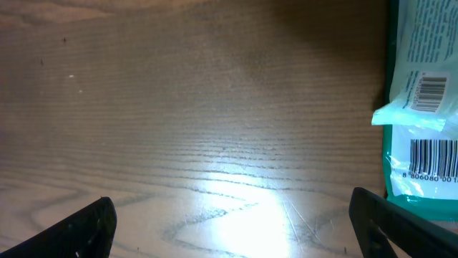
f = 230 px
What is the fingertip distance to the teal packet at (420, 149), in inches? -> about 6.4 inches
